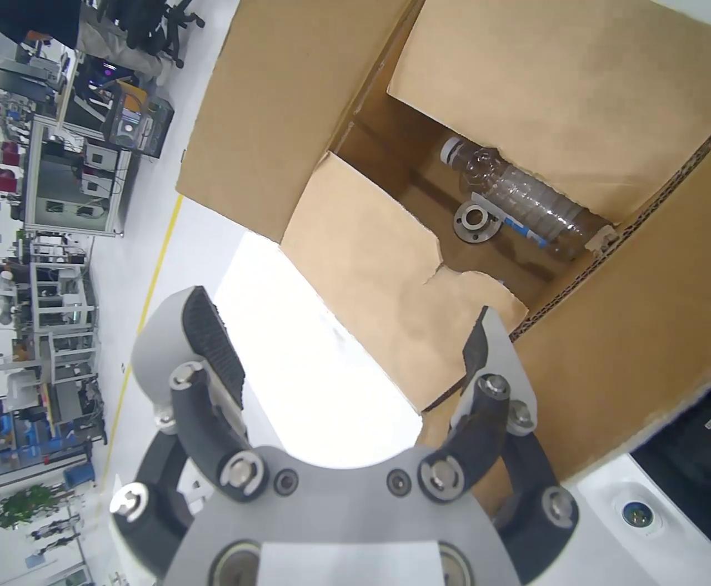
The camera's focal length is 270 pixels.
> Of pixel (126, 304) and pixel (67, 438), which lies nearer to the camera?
Pixel (126, 304) is closer.
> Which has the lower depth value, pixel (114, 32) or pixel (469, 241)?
Should be pixel (469, 241).
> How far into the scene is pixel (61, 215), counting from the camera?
2.47 m.
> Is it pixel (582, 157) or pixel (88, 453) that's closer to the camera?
Closer: pixel (582, 157)
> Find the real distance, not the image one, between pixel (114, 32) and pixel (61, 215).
Roughly 1.78 m in a straight line.
